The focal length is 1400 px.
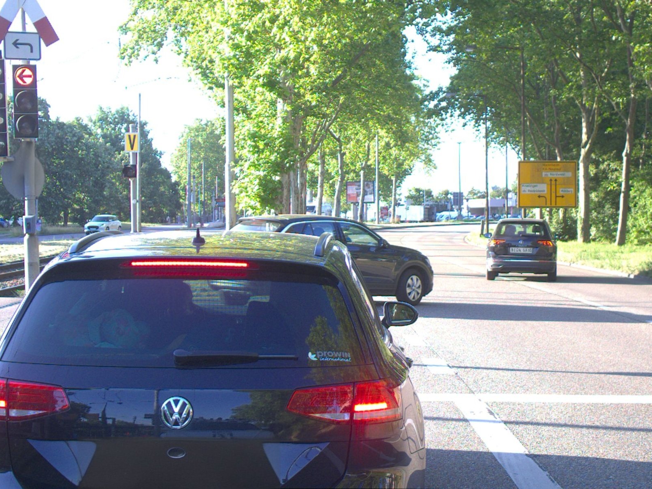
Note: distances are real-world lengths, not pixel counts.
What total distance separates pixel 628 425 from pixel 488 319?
35.0 feet

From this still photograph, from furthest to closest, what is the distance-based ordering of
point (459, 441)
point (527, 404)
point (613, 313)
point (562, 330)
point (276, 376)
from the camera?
1. point (613, 313)
2. point (562, 330)
3. point (527, 404)
4. point (459, 441)
5. point (276, 376)

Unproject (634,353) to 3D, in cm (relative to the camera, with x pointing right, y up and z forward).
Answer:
(356, -125, 1614)

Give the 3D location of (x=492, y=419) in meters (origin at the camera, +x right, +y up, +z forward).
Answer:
(1.29, -1.33, 10.77)

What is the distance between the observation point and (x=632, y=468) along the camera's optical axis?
8.79 m

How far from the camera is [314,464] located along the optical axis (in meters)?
4.74

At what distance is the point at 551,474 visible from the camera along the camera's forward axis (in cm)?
847

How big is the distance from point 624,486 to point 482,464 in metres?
1.03

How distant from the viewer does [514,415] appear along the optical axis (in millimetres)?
10902

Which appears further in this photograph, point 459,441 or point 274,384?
point 459,441

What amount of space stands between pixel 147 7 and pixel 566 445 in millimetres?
53152

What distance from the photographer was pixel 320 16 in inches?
1340

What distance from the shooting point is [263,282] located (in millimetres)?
5129

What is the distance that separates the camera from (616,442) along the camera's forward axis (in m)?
9.68

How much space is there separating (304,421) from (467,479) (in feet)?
12.4

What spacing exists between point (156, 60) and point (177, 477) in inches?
2346

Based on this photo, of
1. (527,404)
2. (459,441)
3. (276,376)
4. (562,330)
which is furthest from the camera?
(562,330)

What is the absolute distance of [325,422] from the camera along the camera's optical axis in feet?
15.6

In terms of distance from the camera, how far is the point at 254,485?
4.73 m

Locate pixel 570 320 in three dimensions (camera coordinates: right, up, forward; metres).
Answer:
(3.71, -1.14, 21.21)

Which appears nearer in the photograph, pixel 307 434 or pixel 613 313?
pixel 307 434

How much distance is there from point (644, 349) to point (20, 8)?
831 centimetres
